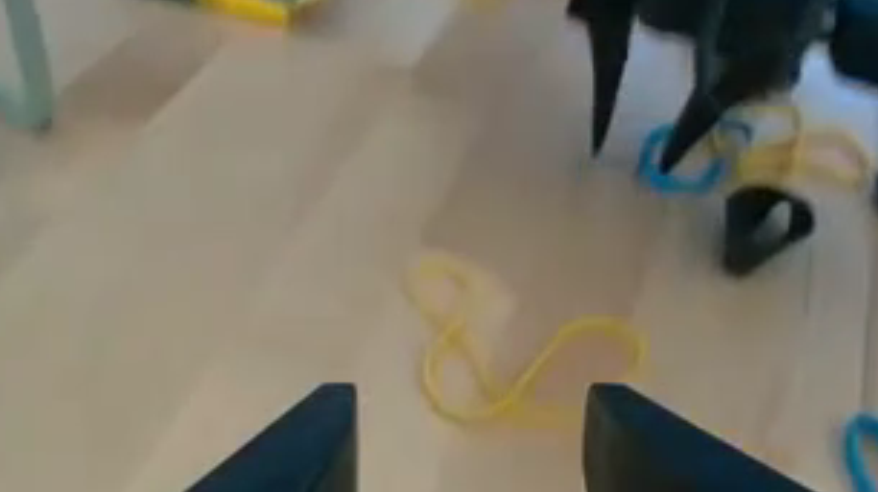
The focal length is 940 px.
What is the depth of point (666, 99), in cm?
49.1
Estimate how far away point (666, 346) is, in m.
0.376
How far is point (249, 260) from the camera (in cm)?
38.4
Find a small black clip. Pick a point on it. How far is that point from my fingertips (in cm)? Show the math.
Where the fingertips would meet: pixel (468, 428), depth ≈ 11.0 cm
Small black clip: pixel (755, 240), depth ≈ 40.3 cm
Ahead = object depth − fingertip depth = 40.3 − 11.0 = 29.3 cm
Right of the fingertips ≈ 15.2 cm
Down from the fingertips ≈ -3.0 cm
Straight-line distance = √(ahead² + right² + down²) = √(29.3² + 15.2² + (-3.0)²) = 33.1 cm
